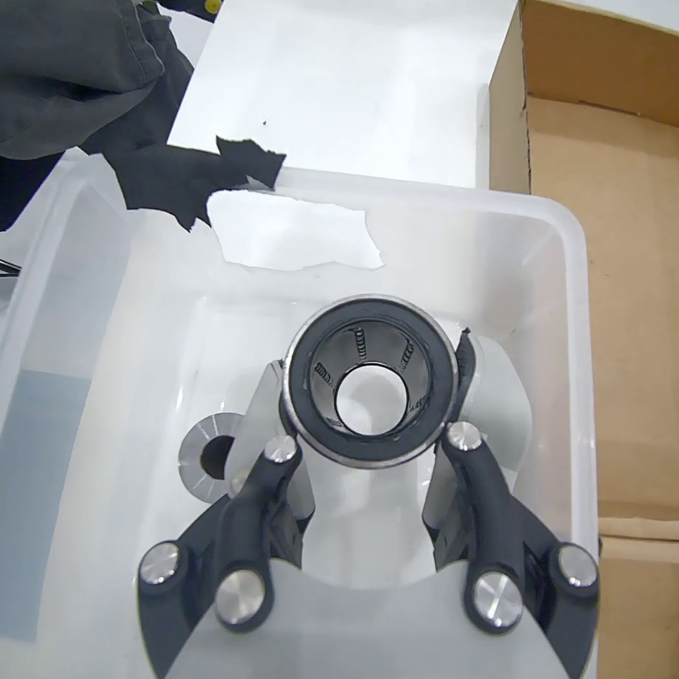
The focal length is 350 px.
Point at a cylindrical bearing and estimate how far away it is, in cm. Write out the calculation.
Pixel: (372, 446)
Edge pixels: (365, 469), (372, 295)
Size in pixels = sqrt((372 - 365)^2 + (469 - 295)^2) = 174 px
Physical size ≈ 5.3 cm
Depth = focal length * physical size / size in pixels = 350 * 5.3 / 174 = 10.7 cm
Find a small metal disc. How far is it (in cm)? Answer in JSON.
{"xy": [194, 436], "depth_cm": 14.6}
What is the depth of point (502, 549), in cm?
6.5
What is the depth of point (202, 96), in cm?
25.3
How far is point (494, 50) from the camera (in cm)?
28.4
